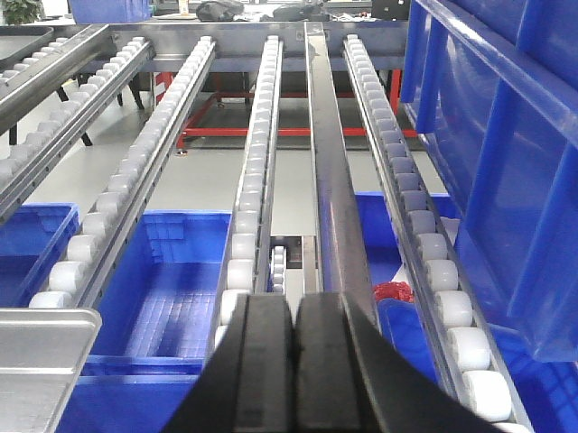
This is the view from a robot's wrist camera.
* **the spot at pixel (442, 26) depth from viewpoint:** 19.4 inches.
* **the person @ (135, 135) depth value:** Not in frame.
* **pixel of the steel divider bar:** (330, 162)
